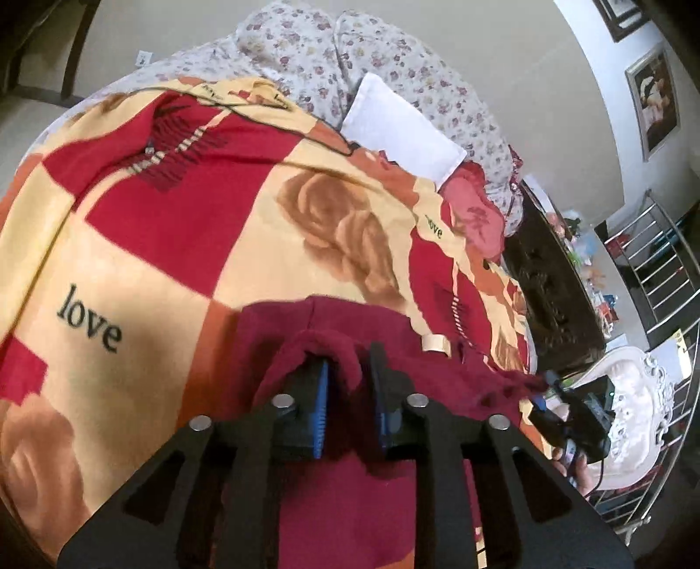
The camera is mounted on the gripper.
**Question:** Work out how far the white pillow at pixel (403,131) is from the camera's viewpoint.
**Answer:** Close to 663 millimetres.

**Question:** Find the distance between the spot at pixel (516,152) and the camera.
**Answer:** Roughly 1083 millimetres.

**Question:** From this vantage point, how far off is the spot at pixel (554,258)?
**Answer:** Roughly 1028 millimetres from the viewpoint.

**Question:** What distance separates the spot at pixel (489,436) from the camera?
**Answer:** Approximately 64 millimetres.

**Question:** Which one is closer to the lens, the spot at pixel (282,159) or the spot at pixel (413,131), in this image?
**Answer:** That would be the spot at pixel (282,159).

